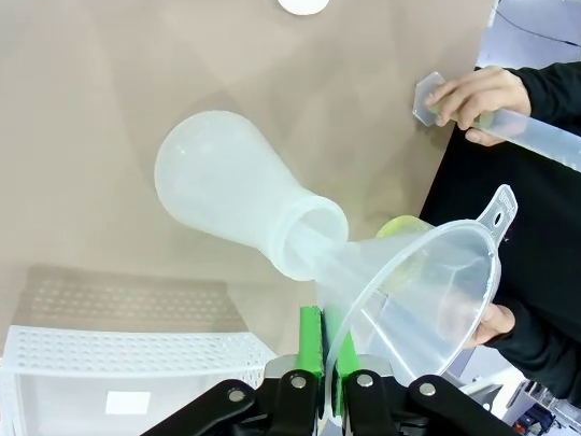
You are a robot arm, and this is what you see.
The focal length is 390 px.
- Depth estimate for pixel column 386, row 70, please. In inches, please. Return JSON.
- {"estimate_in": 15.9}
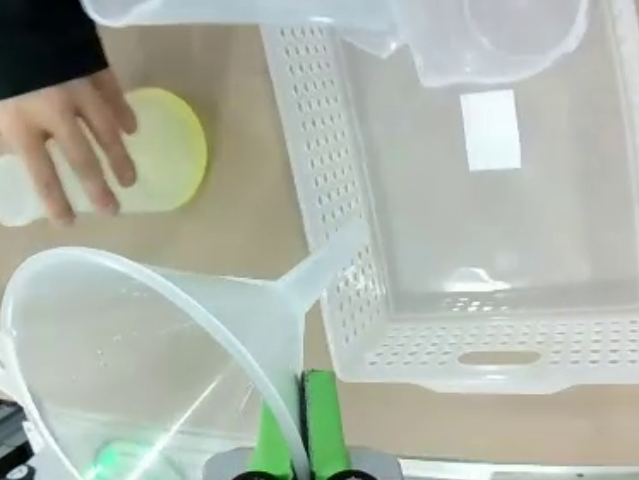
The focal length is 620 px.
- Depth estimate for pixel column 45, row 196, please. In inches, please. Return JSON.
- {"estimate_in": 14.7}
